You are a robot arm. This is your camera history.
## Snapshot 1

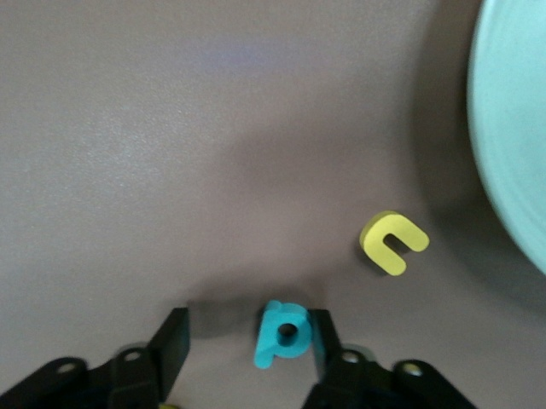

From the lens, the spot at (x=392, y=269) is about 6 inches away.
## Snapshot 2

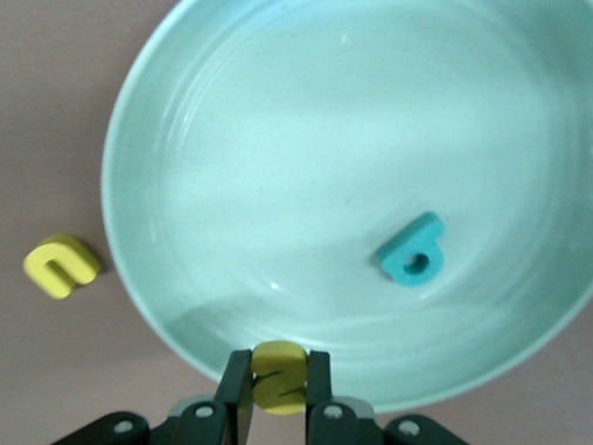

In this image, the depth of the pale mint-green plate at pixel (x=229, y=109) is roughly 7 inches.
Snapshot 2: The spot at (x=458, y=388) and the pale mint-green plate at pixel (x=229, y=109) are 6 inches apart.
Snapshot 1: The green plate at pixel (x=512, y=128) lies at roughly 5 inches from the camera.
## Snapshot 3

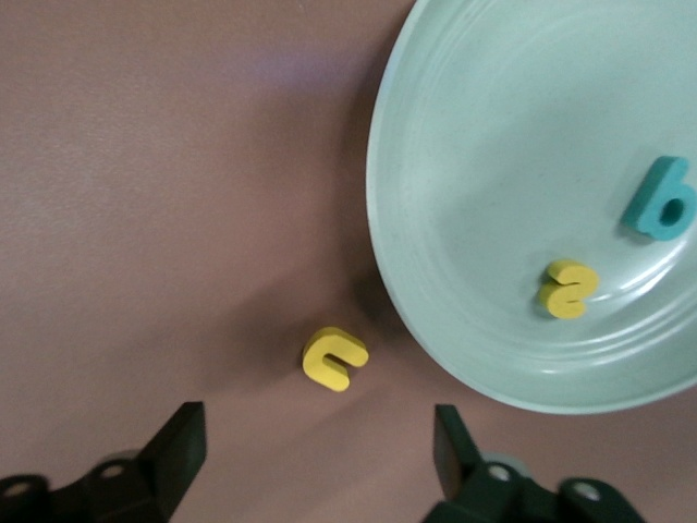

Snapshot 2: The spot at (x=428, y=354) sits 9 inches from the camera.
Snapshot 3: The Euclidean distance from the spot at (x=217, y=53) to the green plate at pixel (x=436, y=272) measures 4 inches.
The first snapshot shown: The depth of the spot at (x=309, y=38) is 5 inches.
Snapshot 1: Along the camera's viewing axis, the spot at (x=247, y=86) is 5 inches out.
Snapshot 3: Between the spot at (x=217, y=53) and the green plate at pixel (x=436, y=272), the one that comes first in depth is the spot at (x=217, y=53).
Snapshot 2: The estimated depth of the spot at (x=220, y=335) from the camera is 8 inches.
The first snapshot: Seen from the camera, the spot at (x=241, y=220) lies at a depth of 6 inches.
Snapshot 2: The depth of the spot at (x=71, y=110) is 7 inches.
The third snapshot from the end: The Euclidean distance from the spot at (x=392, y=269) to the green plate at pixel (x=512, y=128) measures 3 inches.
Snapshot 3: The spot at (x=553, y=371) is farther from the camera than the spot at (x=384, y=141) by 2 inches.
